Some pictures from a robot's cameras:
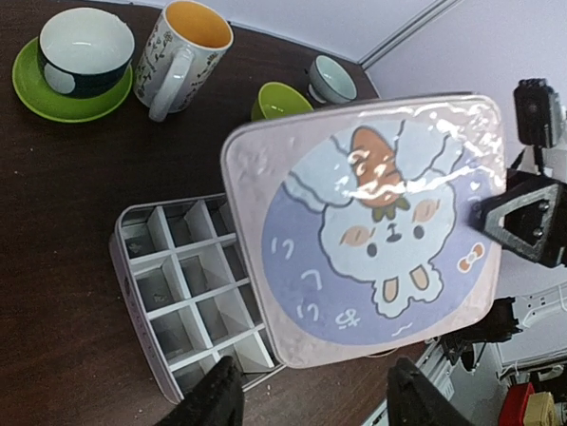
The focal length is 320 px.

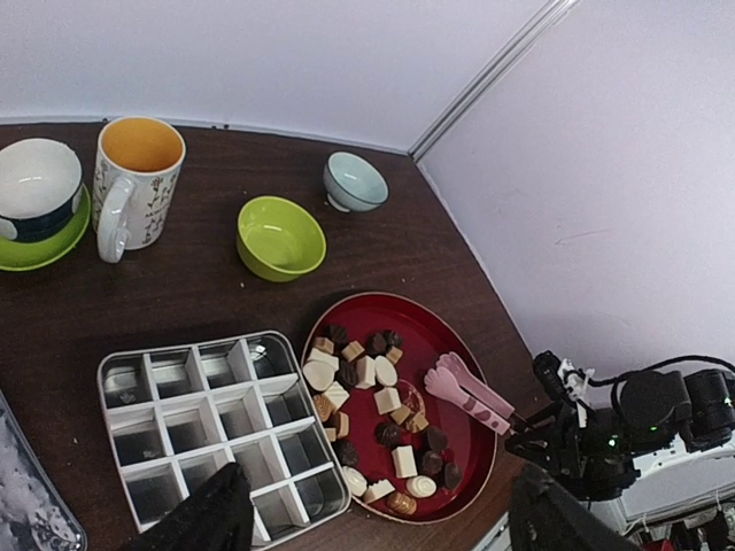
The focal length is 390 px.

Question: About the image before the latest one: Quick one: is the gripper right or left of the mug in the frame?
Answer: Right

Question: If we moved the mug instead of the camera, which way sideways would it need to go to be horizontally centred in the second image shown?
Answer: Right

